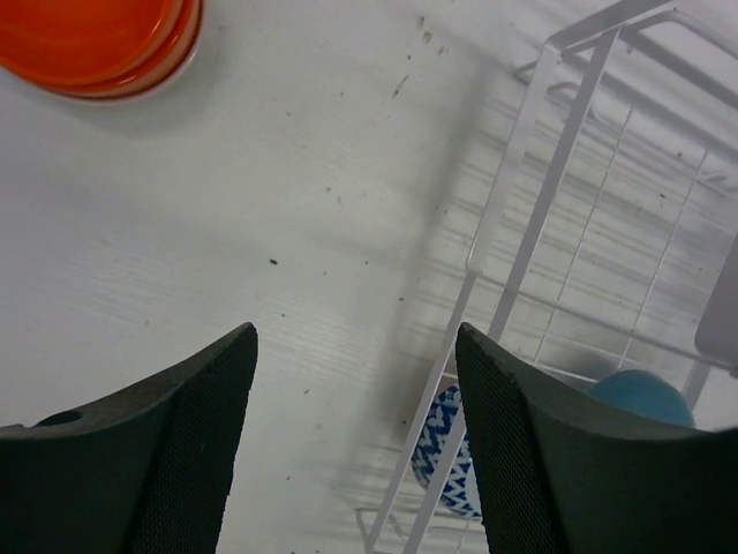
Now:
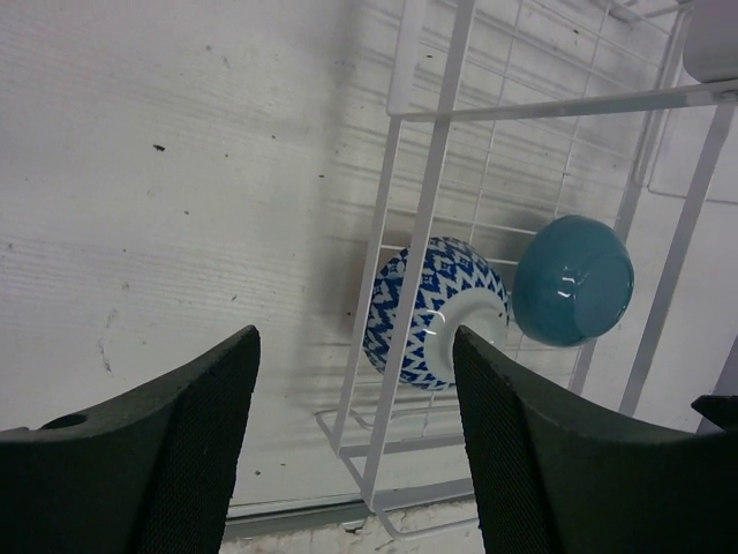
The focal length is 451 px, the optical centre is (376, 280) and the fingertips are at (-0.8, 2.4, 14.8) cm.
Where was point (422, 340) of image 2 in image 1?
[465, 471]
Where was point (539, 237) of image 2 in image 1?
[599, 385]
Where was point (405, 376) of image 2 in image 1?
[445, 500]
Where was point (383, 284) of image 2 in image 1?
[439, 409]
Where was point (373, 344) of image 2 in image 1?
[420, 462]
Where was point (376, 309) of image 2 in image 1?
[428, 431]
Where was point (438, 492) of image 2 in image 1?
out of view
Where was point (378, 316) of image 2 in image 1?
[429, 438]
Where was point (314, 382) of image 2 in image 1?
[360, 479]
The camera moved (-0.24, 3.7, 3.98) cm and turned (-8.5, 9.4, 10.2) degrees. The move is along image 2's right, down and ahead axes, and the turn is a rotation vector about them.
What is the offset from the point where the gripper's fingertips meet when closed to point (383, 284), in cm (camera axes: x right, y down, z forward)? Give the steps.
In image 1: (439, 409)
Lens distortion: small
Corrected for the turn = (439, 409) rotated by (8.5, -9.4, -10.2) degrees = (379, 332)
Shift in y = 332 - 284 = 48 px
Pixels from centre = 332 - 280 = 52 px
Depth = (focal length * move down - pixels from centre * move ahead) / shift = (451 * 3.7 - 52 * 3.98) / 48 = (1668.7 - 206.96) / 48 = 1461.74 / 48 = 30.5 cm
Right of the camera = (x - centre x) * depth / focal length = (383 - 376) * 30.5 / 451 = 0.5 cm
Down from the camera = (y - centre y) * depth / focal length = (284 - 280) * 30.5 / 451 = 0.3 cm
From the fingertips = (right, down, depth) - fingertips = (0.5, 0.3, 30.5) - (-0.8, 2.4, 14.8) = (1.3, -2.1, 15.7) cm
Is that point where the fingertips would close? no
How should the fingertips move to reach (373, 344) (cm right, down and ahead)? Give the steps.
In image 1: (420, 462)
Lens distortion: small
Corrected for the turn = (420, 462) rotated by (8.5, -9.4, -10.2) degrees = (370, 384)
Shift in y = 384 - 344 = 40 px
Pixels from centre = 384 - 280 = 104 px
Depth = (focal length * move down - pixels from centre * move ahead) / shift = (451 * 3.7 - 104 * 3.98) / 40 = (1668.7 - 413.92) / 40 = 1254.78 / 40 = 31.4 cm
Right of the camera = (x - centre x) * depth / focal length = (373 - 376) * 31.4 / 451 = -0.2 cm
Down from the camera = (y - centre y) * depth / focal length = (344 - 280) * 31.4 / 451 = 4.5 cm
From the fingertips = (right, down, depth) - fingertips = (-0.2, 4.5, 31.4) - (-0.8, 2.4, 14.8) = (0.6, 2.1, 16.6) cm
Is that point where the fingertips would close? no
